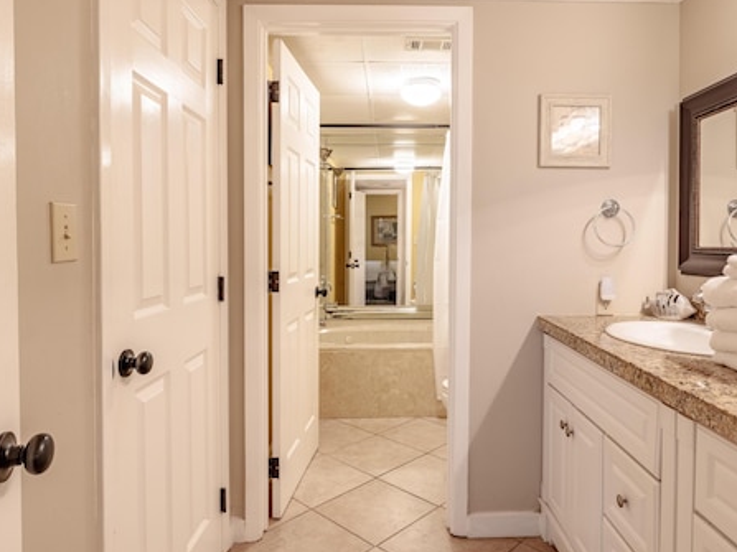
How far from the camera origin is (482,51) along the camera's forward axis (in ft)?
5.79

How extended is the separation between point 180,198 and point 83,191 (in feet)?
1.41

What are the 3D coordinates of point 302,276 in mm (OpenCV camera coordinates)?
(-325, -7, 2319)

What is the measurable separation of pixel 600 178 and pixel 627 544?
1298mm

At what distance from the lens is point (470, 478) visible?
189 cm

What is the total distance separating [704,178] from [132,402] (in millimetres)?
2030

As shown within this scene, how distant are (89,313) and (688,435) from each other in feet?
4.33

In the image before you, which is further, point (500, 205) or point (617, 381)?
point (500, 205)

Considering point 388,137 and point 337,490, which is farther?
point 388,137

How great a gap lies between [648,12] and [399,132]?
2.05 meters

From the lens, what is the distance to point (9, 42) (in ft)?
2.28

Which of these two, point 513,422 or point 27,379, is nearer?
point 27,379

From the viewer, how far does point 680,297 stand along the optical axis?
5.45 feet

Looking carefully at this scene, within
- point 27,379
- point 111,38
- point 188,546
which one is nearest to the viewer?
point 27,379

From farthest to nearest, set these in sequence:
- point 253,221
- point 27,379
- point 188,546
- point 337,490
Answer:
point 337,490 > point 253,221 > point 188,546 > point 27,379

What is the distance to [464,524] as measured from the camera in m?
1.88

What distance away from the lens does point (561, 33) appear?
175cm

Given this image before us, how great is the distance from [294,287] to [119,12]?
4.30 ft

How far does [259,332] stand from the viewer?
187cm

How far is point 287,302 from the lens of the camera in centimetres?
209

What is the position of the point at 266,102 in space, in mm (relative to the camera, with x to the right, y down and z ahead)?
(-412, -713, 1847)

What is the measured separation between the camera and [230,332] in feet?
6.12

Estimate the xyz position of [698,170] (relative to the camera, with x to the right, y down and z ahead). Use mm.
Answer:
(1271, -408, 1626)
